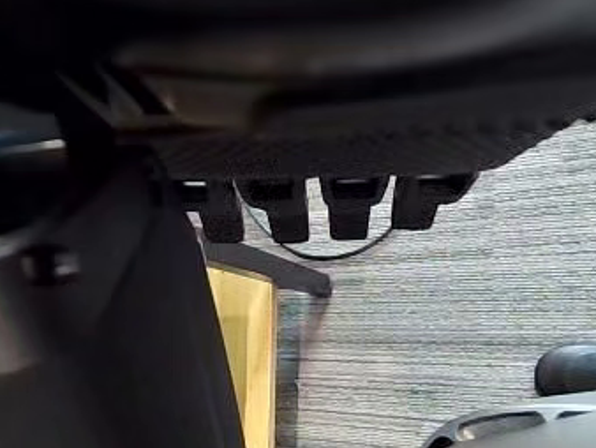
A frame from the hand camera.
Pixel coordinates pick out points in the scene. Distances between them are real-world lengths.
The distance from the point at x=459, y=270 to the point at x=344, y=422 is 8.3 in.
The distance from the point at x=46, y=351 to the point at x=238, y=332 is 19.3 in.
The distance from the point at x=566, y=50 to the point at x=487, y=83 is 0.3 in.
The point at x=487, y=83 lies at roughly 2.1 in from the camera.
The nearer to the camera, of the point at x=46, y=351 and the point at x=383, y=295, is the point at x=46, y=351.
